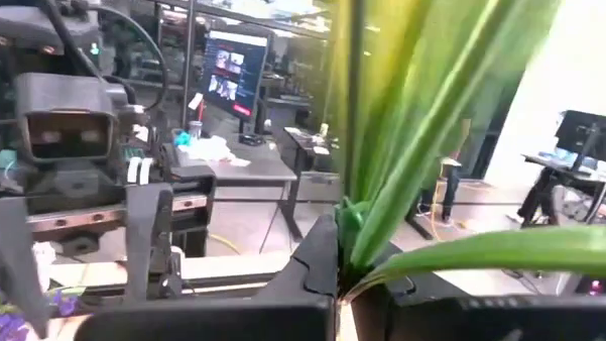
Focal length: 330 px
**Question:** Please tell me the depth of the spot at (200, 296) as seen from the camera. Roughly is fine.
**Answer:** About 33 in from the camera.

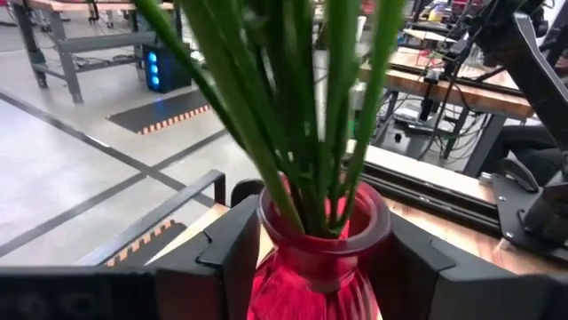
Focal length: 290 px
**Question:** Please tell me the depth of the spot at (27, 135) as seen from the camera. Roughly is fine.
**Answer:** About 91 in from the camera.

